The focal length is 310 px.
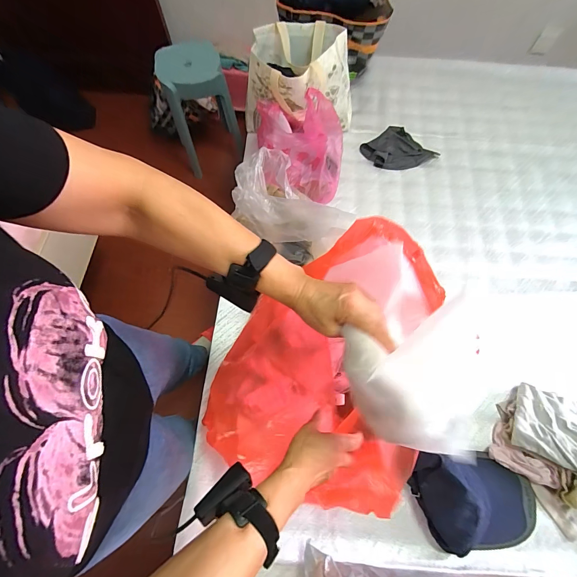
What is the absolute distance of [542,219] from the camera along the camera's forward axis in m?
0.869

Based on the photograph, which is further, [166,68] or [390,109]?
[166,68]

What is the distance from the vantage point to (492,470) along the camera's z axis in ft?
2.025

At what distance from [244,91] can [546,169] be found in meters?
1.284

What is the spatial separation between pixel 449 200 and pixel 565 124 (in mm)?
531

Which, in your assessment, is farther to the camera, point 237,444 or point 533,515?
point 533,515

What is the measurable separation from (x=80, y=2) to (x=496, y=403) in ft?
6.782

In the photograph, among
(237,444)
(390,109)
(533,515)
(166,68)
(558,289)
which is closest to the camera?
(237,444)

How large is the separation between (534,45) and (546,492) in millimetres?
1895

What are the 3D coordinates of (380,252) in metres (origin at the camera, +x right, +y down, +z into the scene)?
(0.109, -0.042, 0.370)

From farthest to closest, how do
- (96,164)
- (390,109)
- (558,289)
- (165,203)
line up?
1. (390,109)
2. (558,289)
3. (165,203)
4. (96,164)

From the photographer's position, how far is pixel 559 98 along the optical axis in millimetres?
1043

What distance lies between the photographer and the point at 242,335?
0.633 m

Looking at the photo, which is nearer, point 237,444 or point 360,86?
point 237,444

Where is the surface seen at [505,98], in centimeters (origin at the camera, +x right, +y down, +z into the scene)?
(74.2, -64.9, 105.0)

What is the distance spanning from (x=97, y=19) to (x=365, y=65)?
47.10 inches

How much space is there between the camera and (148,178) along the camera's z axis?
1.004 ft

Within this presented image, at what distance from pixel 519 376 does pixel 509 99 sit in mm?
950

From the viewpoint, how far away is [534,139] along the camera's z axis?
986mm

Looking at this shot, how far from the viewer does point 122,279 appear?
1.409 metres

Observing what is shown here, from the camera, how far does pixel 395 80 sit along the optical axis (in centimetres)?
109.2

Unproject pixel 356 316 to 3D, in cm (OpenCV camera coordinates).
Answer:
(7.7, 3.2, 35.3)

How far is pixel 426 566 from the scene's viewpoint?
0.561m
